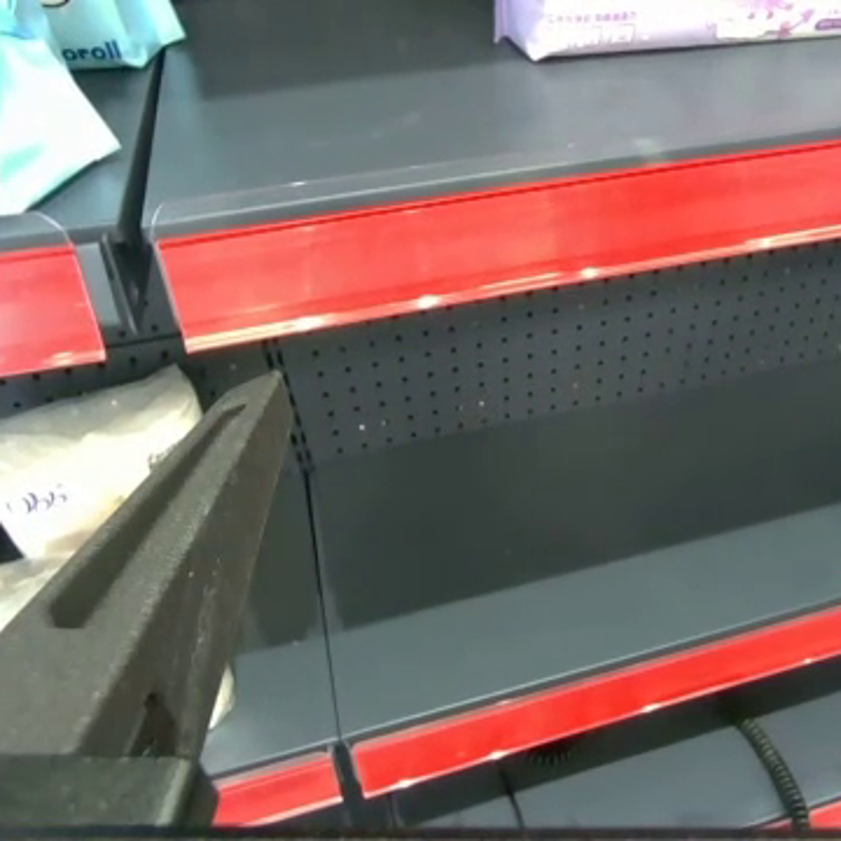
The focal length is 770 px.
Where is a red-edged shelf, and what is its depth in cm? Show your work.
Position in the image: (720, 174)
Opposite edges: (715, 157), (730, 256)
Size in the image = sqrt((730 - 715)^2 + (256 - 157)^2) = 100 px
True size ≈ 3.9 cm
Depth = focal length * true size / size in the image = 770 * 3.9 / 100 = 30.0 cm
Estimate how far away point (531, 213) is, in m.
0.291
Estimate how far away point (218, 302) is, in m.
0.273
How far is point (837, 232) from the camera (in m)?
0.326
